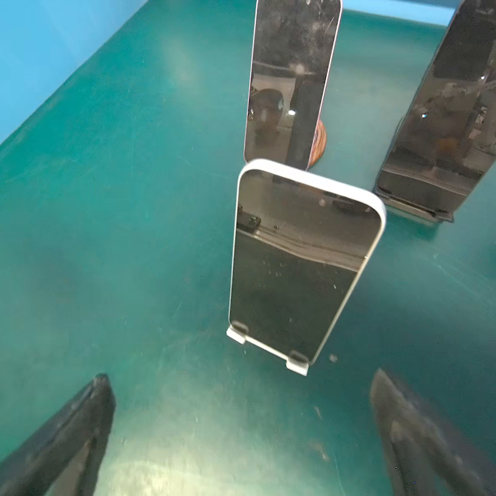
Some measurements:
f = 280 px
### Compute the depth of the white-framed phone at <303, 266> in camera coordinates.
Approximately 173 mm.

### Left or right of the claw is the white-framed phone at <303, 266>?
Looks like right.

